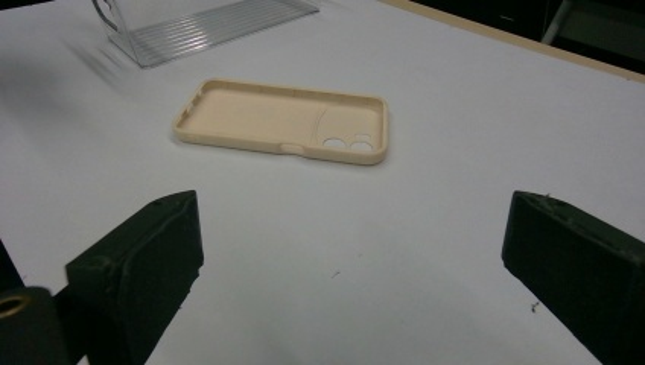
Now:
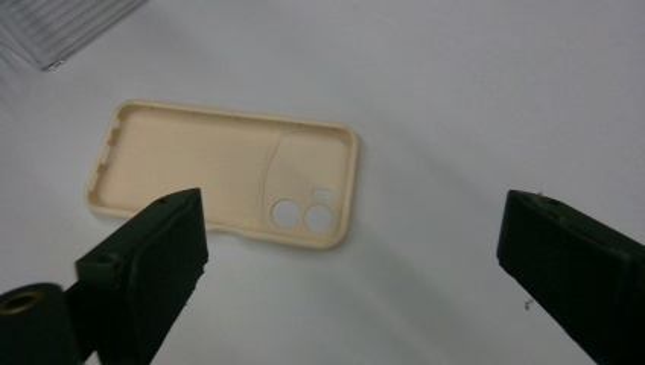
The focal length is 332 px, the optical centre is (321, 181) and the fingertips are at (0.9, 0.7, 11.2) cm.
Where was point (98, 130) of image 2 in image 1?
[183, 96]
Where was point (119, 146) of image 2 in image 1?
[200, 106]
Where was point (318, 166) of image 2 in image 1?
[358, 122]
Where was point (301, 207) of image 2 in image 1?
[347, 142]
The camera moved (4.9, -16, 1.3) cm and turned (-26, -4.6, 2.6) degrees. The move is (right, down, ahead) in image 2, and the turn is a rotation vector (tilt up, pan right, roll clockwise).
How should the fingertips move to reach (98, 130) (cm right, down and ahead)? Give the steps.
Same point in image 1: (183, 96)
Lens distortion: small
With the camera's turn undone = (183, 96) rotated by (26, 4.6, -2.6) degrees = (174, -86)
Parallax in y = -86 - 130 = -216 px
Pixels from centre = -86 - 181 = -267 px
Depth = (focal length * move down - pixels from centre * move ahead) / parallax = (332 * (-16) - (-267) * 1.3) / (-216) = (-5312 - (-347.1)) / (-216) = -4964.9 / (-216) = 23.0 cm
Right of the camera ≈ -15.7 cm
Down from the camera ≈ -3.6 cm
Offset = (right, down, depth) - fingertips = (-15.7, -3.6, 23.0) - (0.9, 0.7, 11.2) = (-16.6, -4.3, 11.8) cm
Between the fingers? no
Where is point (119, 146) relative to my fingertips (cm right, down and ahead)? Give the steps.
Same point in image 1: (200, 106)
Lens distortion: small
With the camera's turn undone = (200, 106) rotated by (26, 4.6, -2.6) degrees = (197, -72)
Parallax in y = -72 - 146 = -218 px
Pixels from centre = -72 - 181 = -253 px
Depth = (focal length * move down - pixels from centre * move ahead) / parallax = (332 * (-16) - (-253) * 1.3) / (-218) = (-5312 - (-328.9)) / (-218) = -4983.1 / (-218) = 22.9 cm
Right of the camera = (x - centre x) * depth / focal length = (119 - 321) * 22.9 / 332 = -13.9 cm
Down from the camera = (y - centre y) * depth / focal length = (146 - 181) * 22.9 / 332 = -2.4 cm
Offset = (right, down, depth) - fingertips = (-13.9, -2.4, 22.9) - (0.9, 0.7, 11.2) = (-14.8, -3.1, 11.7) cm
Between the fingers? no
